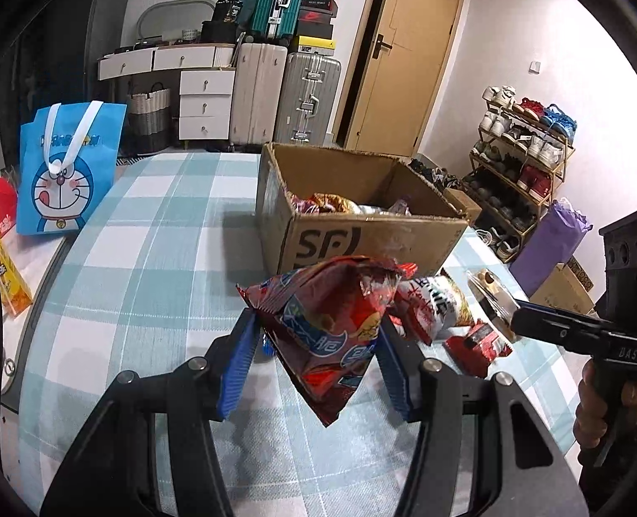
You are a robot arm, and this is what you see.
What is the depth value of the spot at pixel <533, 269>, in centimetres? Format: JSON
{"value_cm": 136.1}
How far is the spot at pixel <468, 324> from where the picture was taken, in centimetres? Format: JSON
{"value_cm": 30.4}
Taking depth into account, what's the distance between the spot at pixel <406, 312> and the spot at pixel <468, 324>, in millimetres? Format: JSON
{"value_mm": 102}
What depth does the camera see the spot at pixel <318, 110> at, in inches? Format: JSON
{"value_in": 69.1}
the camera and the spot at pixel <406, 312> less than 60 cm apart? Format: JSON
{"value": true}
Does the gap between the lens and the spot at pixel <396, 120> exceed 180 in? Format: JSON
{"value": false}
